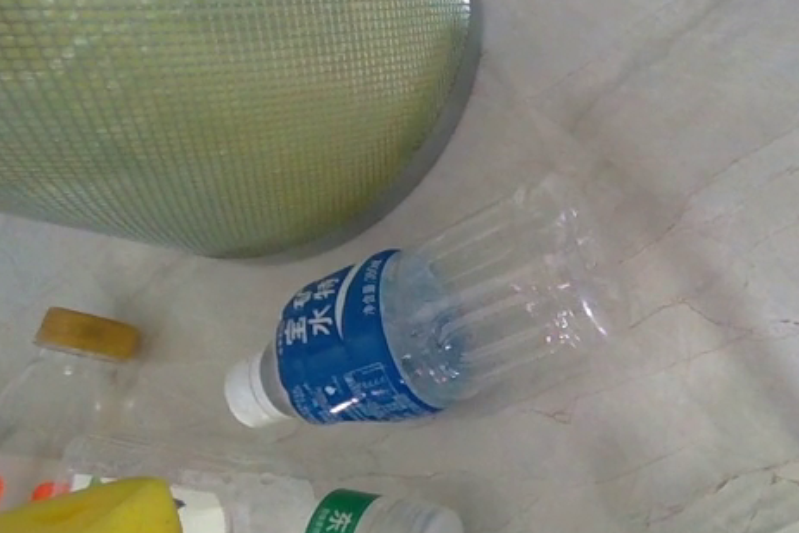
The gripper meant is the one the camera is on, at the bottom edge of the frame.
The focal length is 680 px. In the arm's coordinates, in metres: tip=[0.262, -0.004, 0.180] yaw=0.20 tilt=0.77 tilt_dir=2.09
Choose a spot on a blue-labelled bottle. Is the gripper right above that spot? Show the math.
Blue-labelled bottle: at (425, 330)
Going straight down, the gripper lands at: (651, 463)
Gap right in the image ≈ -0.072 m
Gap up in the image ≈ 0.048 m
Image right, in the arm's axes = (cos(yaw), sin(yaw)) = (cos(0.20), sin(0.20)) = (0.980, 0.199)
Image up, in the arm's axes = (-sin(yaw), cos(yaw)) = (-0.199, 0.980)
Move = gap right * image right + gap up * image up = -0.072 * (0.980, 0.199) + 0.048 * (-0.199, 0.980) = (-0.080, 0.033) m
Goal = tip + move = (0.262, -0.004) + (-0.080, 0.033) = (0.182, 0.029) m
Length of the move = sqrt((-0.080)^2 + 0.033^2) = 0.087 m
Lined up (within 0.02 m)? 0.087 >= 0.02, so no
